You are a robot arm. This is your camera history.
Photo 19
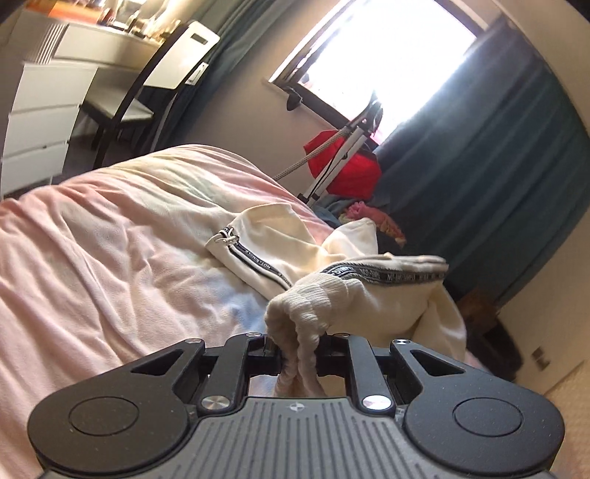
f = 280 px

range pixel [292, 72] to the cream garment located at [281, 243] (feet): 5.2
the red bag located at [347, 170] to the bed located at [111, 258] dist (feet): 4.1
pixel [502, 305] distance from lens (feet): 5.7
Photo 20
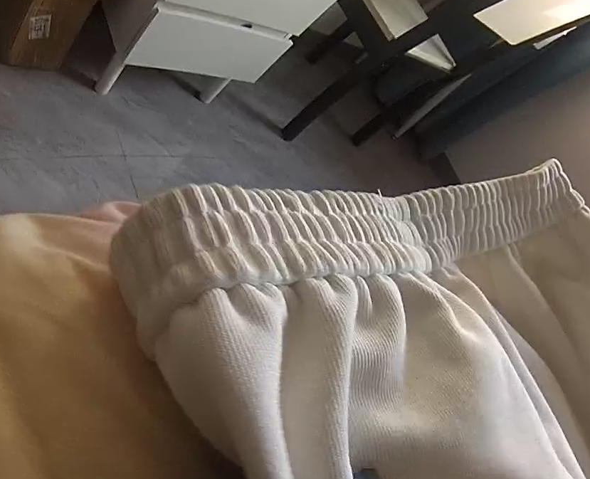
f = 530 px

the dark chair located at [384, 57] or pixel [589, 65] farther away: pixel [589, 65]
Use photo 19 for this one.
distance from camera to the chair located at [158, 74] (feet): 2.9
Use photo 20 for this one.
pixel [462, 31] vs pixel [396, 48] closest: pixel [396, 48]
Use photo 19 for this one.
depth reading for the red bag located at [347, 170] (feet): 4.3
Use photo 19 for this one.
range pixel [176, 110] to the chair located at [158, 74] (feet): 2.1
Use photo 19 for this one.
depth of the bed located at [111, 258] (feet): 0.8
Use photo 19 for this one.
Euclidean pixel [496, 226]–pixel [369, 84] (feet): 4.2
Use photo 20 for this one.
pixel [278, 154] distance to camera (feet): 4.6
